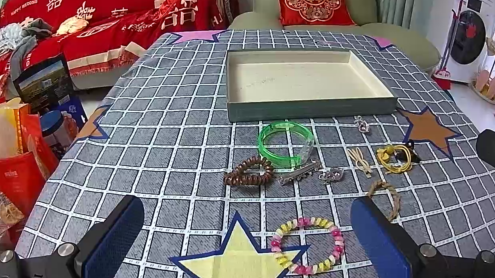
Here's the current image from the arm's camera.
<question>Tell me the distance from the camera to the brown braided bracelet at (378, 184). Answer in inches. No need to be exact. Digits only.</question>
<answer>10</answer>
